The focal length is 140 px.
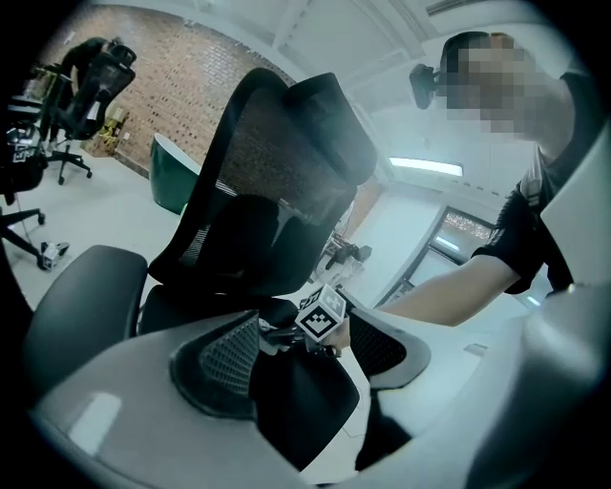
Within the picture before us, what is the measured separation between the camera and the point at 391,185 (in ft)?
9.748

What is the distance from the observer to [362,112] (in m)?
1.686

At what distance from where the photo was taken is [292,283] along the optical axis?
51.9 centimetres

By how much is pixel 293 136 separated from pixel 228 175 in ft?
0.616

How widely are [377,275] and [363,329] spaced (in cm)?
275.0

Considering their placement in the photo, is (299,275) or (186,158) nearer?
(299,275)

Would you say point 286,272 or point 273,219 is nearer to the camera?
point 273,219

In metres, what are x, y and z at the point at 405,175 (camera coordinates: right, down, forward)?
(2.085, -1.414, 2.524)

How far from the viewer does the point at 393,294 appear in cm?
237.0

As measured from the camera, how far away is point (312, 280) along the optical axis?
2.473 meters

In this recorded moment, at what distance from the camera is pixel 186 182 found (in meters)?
1.225

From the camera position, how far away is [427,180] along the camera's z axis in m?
2.186

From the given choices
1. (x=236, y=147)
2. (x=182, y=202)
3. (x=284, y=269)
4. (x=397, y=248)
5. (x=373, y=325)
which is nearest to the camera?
(x=373, y=325)

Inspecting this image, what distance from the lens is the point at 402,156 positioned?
7.033 feet

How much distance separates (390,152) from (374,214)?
4.419ft

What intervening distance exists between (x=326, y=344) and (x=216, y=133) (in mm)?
471

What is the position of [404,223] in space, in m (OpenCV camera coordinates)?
(1.890, -0.355, 2.454)

